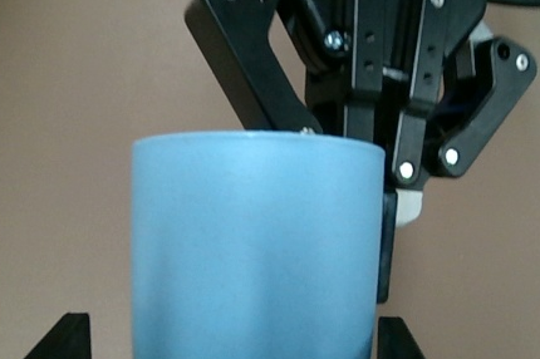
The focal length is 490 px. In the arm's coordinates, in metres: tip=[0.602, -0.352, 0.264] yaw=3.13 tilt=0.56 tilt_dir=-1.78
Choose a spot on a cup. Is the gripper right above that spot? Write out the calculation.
Cup: at (256, 280)
Where the gripper would land: (235, 324)
Offset right in the image: about 0.001 m
Offset up in the image: about 0.003 m
Image right, in the arm's axes = (cos(yaw), sin(yaw)) = (cos(3.13), sin(3.13)) = (-1.000, 0.012)
Image up, in the arm's axes = (-sin(yaw), cos(yaw)) = (-0.012, -1.000)
Move = offset right * image right + offset up * image up = 0.001 * (-1.000, 0.012) + 0.003 * (-0.012, -1.000) = (-0.001, -0.003) m
Target = tip + move = (0.602, -0.352) + (-0.001, -0.003) = (0.601, -0.355) m
Length of the move = sqrt((-0.001)^2 + (-0.003)^2) = 0.003 m
Lined up (within 0.02 m)? 0.003 < 0.02, so yes
